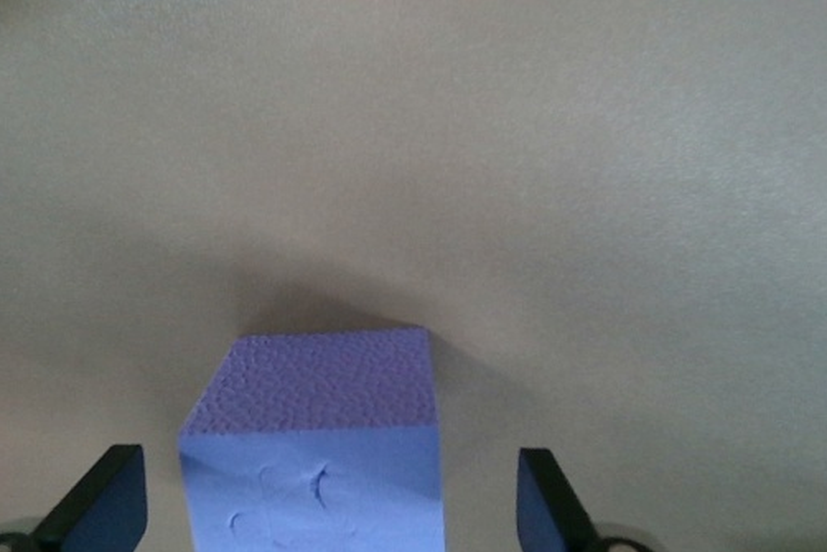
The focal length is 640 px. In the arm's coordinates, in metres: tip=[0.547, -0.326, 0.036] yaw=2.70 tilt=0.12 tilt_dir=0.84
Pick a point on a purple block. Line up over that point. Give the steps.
Purple block: at (308, 442)
Where the gripper would land: (330, 484)
Error right in the image ≈ -0.002 m
Error up in the image ≈ 0.021 m
Image right, in the arm's axes = (cos(yaw), sin(yaw)) = (cos(2.70), sin(2.70)) = (-0.904, 0.427)
Image up, in the arm's axes = (-sin(yaw), cos(yaw)) = (-0.427, -0.904)
Move = error right · image right + error up · image up = -0.002 · (-0.904, 0.427) + 0.021 · (-0.427, -0.904) = (-0.007, -0.020) m
New position = tip + move = (0.547, -0.326) + (-0.007, -0.020) = (0.540, -0.346) m
Length of the move = √((-0.007)² + (-0.020)²) = 0.021 m
Lined up already (within 0.02 m)? 0.021 ≥ 0.02, so no
